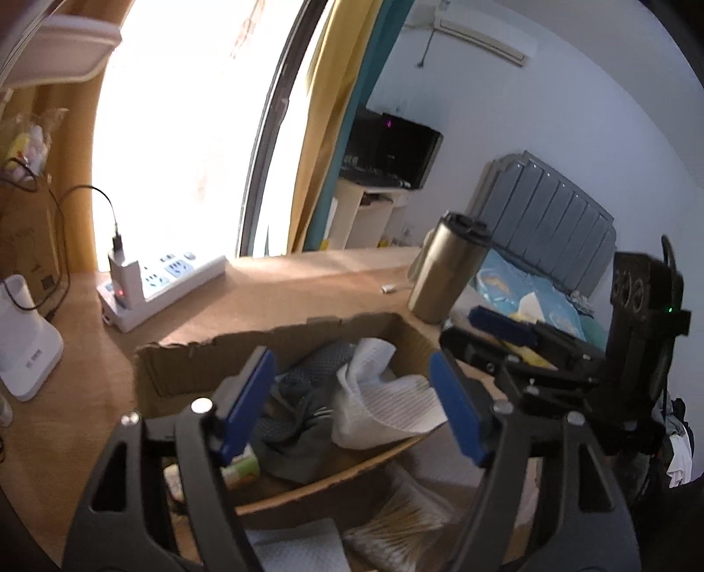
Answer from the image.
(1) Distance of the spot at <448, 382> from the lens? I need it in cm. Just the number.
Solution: 9.5
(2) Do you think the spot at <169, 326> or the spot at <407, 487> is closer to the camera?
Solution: spot at <407, 487>
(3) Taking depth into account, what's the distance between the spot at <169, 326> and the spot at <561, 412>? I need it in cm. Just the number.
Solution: 34.6
